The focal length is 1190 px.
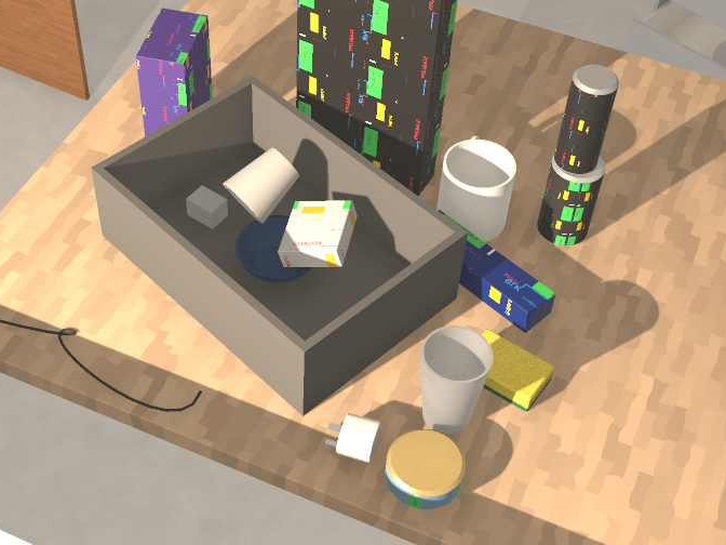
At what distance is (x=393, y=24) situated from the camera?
1.41 metres

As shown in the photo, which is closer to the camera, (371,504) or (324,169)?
(371,504)

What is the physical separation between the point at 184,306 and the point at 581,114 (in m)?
0.53

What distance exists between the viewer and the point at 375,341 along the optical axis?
1380mm

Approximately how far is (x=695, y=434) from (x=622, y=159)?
0.45 metres

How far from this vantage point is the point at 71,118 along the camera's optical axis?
9.274ft

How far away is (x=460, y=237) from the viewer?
1.39 m

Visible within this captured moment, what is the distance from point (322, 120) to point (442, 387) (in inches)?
18.55

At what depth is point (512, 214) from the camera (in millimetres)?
1584

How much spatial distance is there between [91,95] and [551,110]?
1.50 metres

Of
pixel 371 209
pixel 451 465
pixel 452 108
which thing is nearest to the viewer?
pixel 451 465

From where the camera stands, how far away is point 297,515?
84.87 inches

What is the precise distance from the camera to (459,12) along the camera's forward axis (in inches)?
73.70

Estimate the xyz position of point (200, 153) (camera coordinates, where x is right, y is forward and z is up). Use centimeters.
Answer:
(-21.3, 155.6, 15.7)

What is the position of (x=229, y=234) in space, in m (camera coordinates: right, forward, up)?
(-0.172, 1.531, 0.049)

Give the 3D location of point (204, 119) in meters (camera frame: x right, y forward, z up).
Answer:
(-0.203, 1.522, 0.196)

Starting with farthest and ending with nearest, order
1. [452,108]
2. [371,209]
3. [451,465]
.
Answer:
[452,108]
[371,209]
[451,465]

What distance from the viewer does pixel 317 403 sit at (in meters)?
1.36

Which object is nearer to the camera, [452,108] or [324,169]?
[324,169]

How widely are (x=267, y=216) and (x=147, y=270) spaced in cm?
16.4

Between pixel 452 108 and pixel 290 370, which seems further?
pixel 452 108

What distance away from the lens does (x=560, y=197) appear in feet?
4.88

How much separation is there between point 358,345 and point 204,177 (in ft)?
1.25
